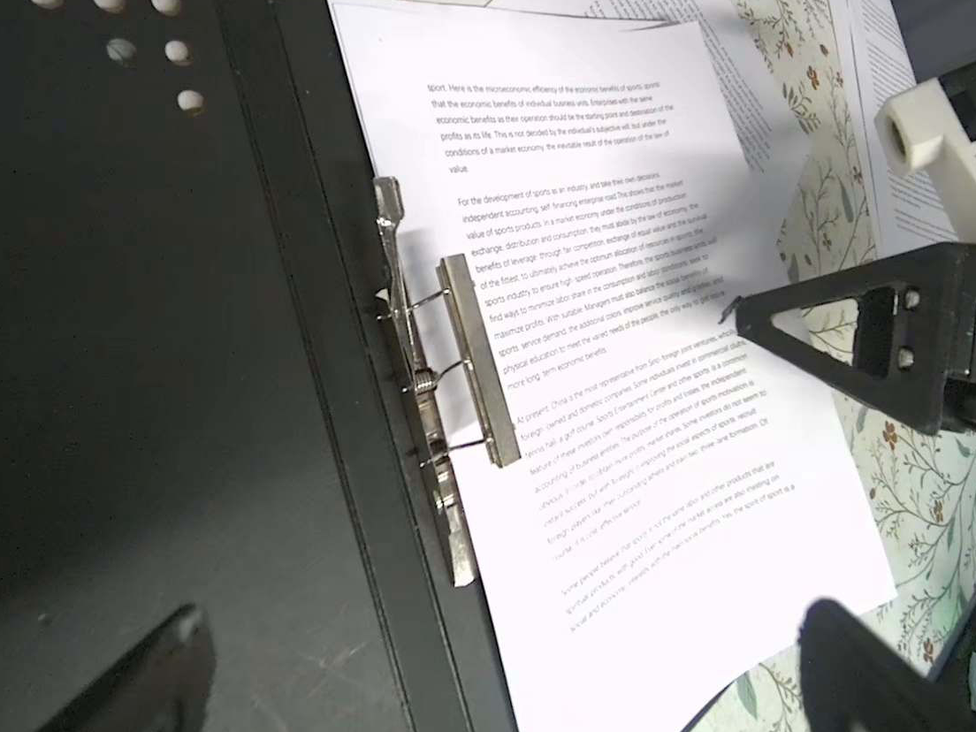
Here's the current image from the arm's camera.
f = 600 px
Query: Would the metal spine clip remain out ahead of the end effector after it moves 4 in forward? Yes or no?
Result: yes
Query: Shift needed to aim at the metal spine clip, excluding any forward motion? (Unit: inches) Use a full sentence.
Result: To aim the arm at the metal spine clip, jog it 1.4 in left and 1.0 in up.
